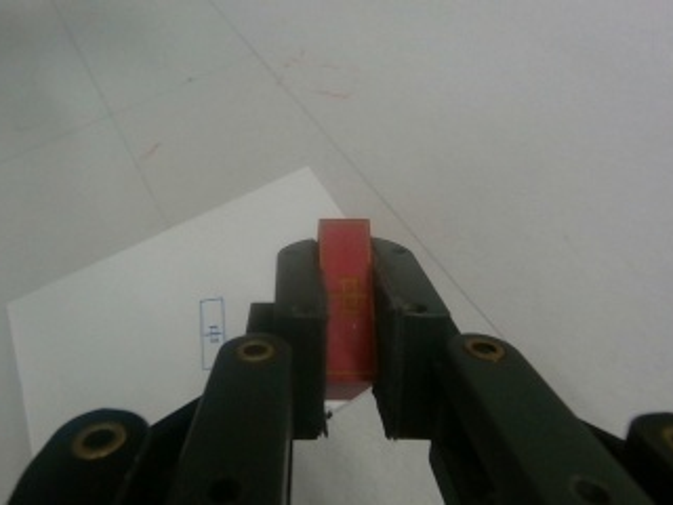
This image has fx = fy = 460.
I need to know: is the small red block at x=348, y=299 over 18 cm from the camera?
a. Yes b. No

b. No

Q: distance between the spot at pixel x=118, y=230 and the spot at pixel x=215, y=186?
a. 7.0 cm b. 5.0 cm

b. 5.0 cm

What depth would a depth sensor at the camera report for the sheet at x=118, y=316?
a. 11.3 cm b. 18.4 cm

b. 18.4 cm

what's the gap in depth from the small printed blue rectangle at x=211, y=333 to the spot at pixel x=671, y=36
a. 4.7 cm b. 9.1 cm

b. 9.1 cm

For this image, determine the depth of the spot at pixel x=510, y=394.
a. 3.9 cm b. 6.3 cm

b. 6.3 cm

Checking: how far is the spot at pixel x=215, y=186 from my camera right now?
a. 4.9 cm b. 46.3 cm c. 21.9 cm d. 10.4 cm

c. 21.9 cm

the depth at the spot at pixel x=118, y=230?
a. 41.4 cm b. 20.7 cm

b. 20.7 cm

